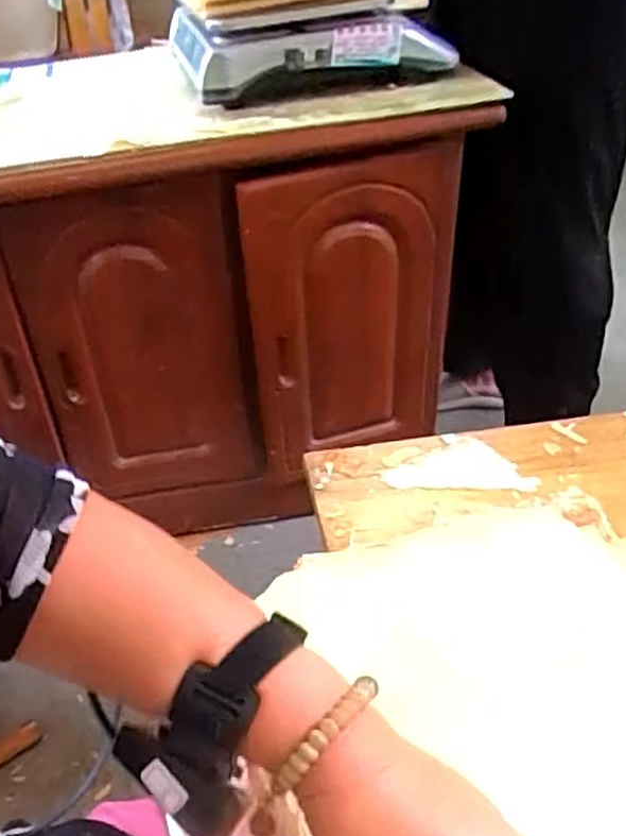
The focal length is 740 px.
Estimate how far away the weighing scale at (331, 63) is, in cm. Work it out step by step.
Endpoints: (172, 54), (459, 65)
Physical size ≈ 41.5 cm
Apparent size = √((459 − 172)² + (65 − 54)²) = 287 px
Depth = focal length × physical size ÷ apparent size = 740 × 41.5 ÷ 287 = 107.0 cm
